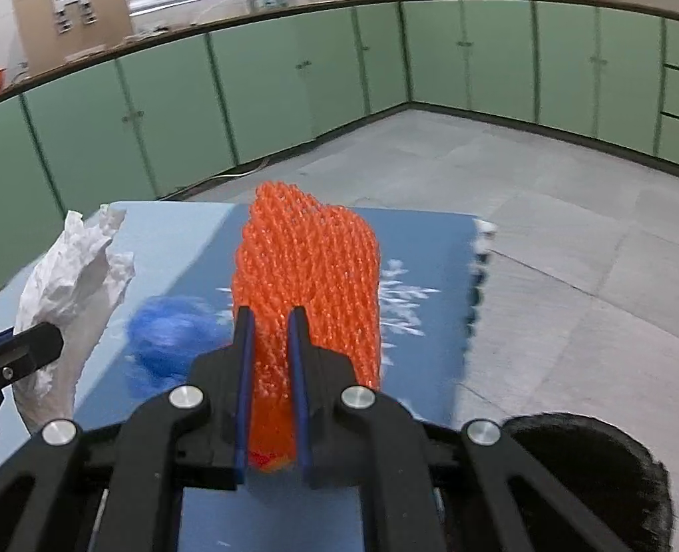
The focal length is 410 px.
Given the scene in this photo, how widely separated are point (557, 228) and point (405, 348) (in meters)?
1.21

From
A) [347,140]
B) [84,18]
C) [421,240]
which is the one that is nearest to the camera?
[421,240]

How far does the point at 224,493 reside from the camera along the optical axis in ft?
0.78

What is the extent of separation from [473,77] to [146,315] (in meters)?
2.32

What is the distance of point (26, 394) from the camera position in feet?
0.46

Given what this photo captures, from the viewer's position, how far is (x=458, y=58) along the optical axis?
2.07 meters

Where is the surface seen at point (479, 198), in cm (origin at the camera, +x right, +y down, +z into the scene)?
(55.3, -28.5, 150.7)

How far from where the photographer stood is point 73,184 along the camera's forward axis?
4.553ft

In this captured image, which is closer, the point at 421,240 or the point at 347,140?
the point at 421,240

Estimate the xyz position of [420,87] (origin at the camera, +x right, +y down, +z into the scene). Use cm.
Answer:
(55.7, -118.4, 239.7)

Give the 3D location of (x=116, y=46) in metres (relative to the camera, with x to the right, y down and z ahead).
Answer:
(-0.955, -0.993, 1.374)

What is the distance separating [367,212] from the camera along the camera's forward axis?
1.677 ft

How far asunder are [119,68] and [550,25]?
79.98 inches

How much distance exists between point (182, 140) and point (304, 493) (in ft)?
5.66

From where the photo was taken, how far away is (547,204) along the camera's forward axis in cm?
140.1

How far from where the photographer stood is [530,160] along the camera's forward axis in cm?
171.4

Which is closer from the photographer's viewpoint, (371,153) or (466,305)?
(466,305)

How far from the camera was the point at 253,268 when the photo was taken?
0.16 meters

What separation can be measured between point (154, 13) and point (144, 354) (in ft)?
7.13

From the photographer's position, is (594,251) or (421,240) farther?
(594,251)

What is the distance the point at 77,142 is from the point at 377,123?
1701 millimetres

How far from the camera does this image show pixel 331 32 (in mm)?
1891

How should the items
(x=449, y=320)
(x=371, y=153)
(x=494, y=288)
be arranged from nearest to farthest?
(x=449, y=320) → (x=494, y=288) → (x=371, y=153)
